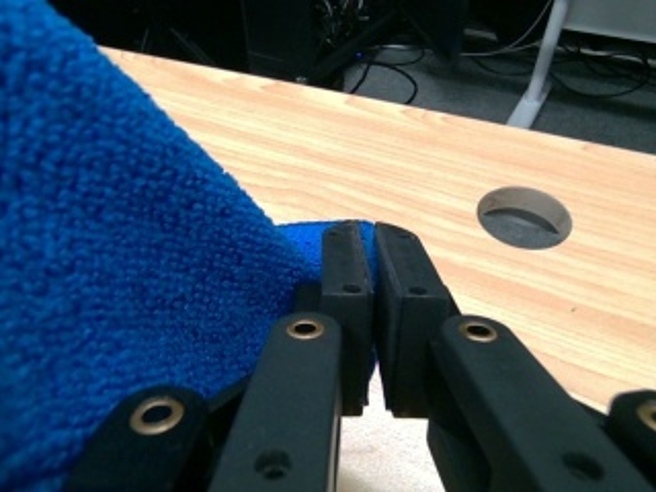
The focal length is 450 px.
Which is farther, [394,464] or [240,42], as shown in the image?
[240,42]

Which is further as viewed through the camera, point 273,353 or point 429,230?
point 429,230

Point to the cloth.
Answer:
(50,255)

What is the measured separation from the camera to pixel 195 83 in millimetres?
377

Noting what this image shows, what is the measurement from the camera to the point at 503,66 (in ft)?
5.248

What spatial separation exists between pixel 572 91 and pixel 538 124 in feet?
0.796

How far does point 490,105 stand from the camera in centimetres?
144.1

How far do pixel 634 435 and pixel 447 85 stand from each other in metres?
1.649

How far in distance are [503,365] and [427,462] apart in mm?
121

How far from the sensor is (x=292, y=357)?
0.065 meters

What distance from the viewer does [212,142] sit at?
1.037ft

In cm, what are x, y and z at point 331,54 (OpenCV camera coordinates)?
(1.1, -65.2, 151.0)

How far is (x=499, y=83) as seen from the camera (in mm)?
1526

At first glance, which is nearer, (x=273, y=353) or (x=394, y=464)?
(x=273, y=353)

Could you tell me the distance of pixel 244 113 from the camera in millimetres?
338

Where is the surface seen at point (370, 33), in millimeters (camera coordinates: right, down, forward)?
(155, -783, 1637)

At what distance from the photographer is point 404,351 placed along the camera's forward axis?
80 millimetres

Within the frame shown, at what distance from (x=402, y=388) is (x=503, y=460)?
3.1 centimetres
